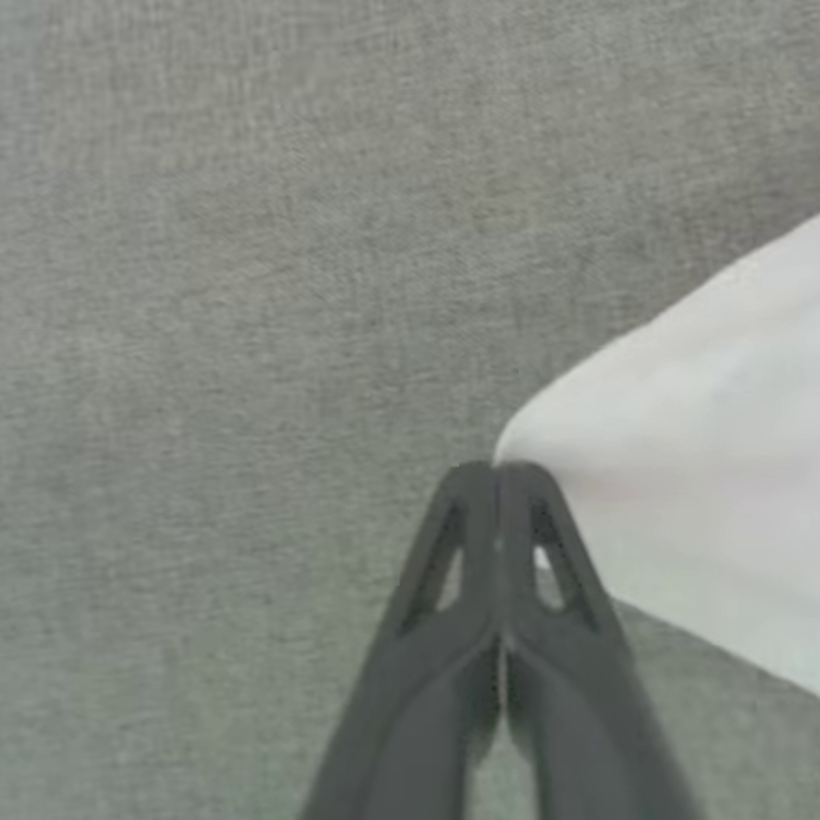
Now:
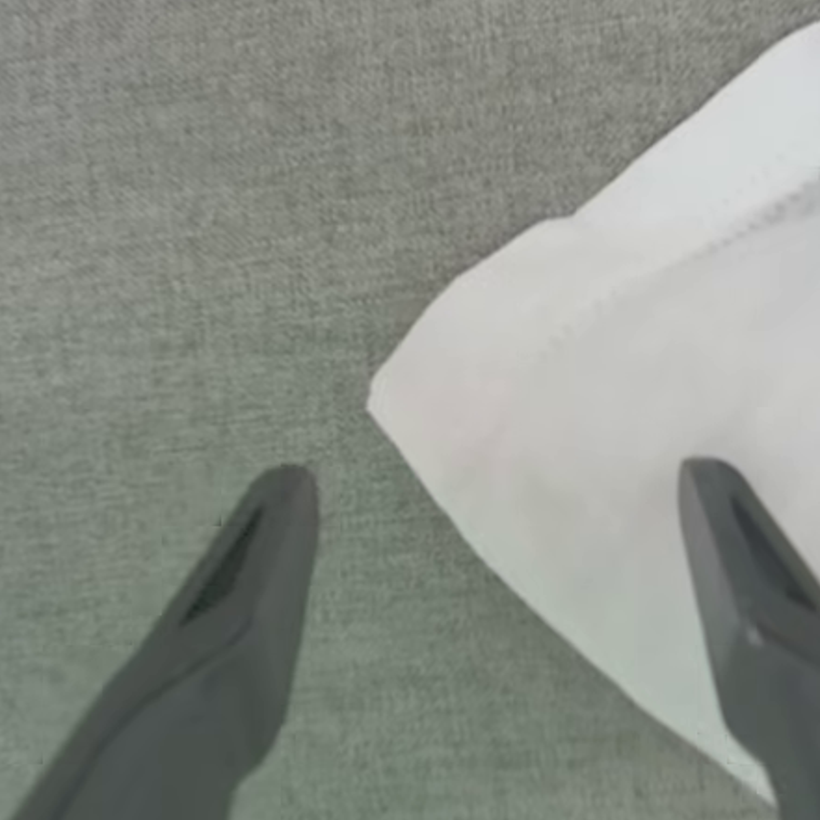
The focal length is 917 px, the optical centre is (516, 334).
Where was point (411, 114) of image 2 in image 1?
[543, 124]
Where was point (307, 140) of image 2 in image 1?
[459, 151]
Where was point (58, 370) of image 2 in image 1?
[263, 350]
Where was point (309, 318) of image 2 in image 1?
[467, 295]
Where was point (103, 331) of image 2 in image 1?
[299, 316]
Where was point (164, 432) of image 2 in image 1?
[352, 395]
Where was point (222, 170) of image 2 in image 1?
[390, 180]
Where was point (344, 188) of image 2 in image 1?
[491, 188]
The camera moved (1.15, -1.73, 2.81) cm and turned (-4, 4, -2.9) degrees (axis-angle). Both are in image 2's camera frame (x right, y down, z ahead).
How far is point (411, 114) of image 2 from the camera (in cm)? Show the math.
Same point in image 1: (543, 124)
Lens distortion: small
Without the rotation = (543, 124) rotated by (4, -4, 2.9) degrees = (491, 55)
Shift in x = 491 - 411 = 80 px
Pixels from centre = 491 - 516 = -25 px
Depth = (focal length × move right - pixels from centre × move ahead) / shift = (917 × 1.15 - (-25) × 2.81) / 80 = (1054.55 - (-70.25)) / 80 = 1124.8 / 80 = 14.1 cm
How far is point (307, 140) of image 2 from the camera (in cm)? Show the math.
Same point in image 1: (459, 151)
Lens distortion: small
Without the rotation = (459, 151) rotated by (4, -4, 2.9) degrees = (404, 78)
Shift in x = 404 - 307 = 97 px
Pixels from centre = 404 - 516 = -112 px
Depth = (focal length × move right - pixels from centre × move ahead) / shift = (917 × 1.15 - (-112) × 2.81) / 97 = (1054.55 - (-314.72)) / 97 = 1369.27 / 97 = 14.1 cm
